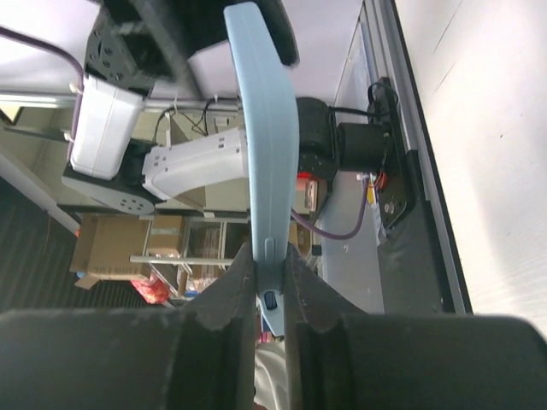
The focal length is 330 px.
pixel (353, 38) depth (from camera) = 0.63 m.
farther of pixel (38, 298) and pixel (461, 218) = Pixel (38, 298).
pixel (158, 284) z-depth = 2.97 m.
distance from pixel (38, 298) to pixel (187, 244) = 1.23 m.
camera-nearest of pixel (210, 230) and pixel (327, 288) = Pixel (327, 288).
distance camera to pixel (187, 244) = 2.73 m.
